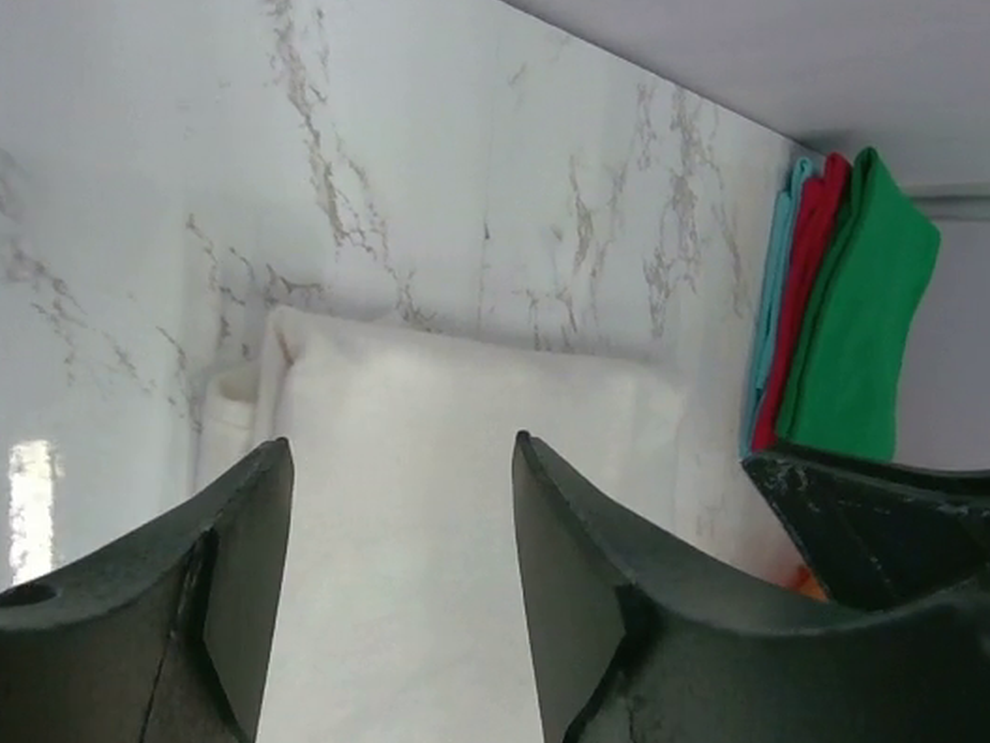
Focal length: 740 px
Distance from the claw tips to the white cloth at (x=402, y=695) is estimated at 19.6cm.
